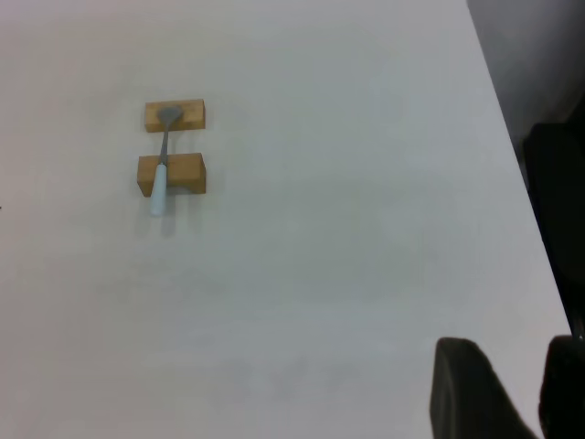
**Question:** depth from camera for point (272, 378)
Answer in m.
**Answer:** 0.466

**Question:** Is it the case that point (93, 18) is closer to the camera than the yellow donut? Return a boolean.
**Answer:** not found

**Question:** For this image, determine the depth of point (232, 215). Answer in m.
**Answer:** 0.546

